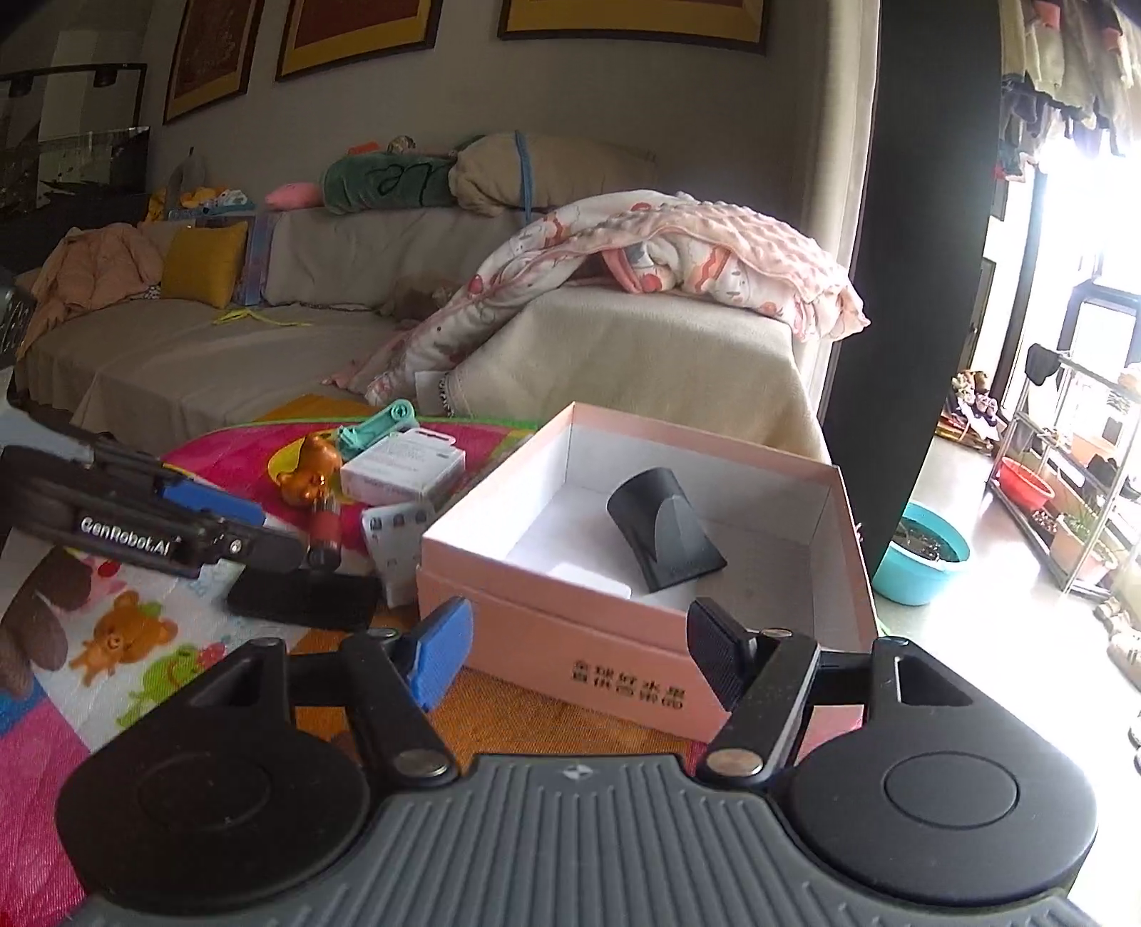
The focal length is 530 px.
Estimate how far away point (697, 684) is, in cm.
19.5
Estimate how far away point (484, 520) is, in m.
0.269
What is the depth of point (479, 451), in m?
0.436
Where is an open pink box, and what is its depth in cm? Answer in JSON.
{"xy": [642, 648], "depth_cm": 19.6}
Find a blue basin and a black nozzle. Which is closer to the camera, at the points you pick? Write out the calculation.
Blue basin: pixel (917, 565), depth ≈ 107.9 cm
Black nozzle: pixel (664, 528), depth ≈ 31.1 cm
Compare the depths: 31.1 < 107.9
Closer to the camera: black nozzle
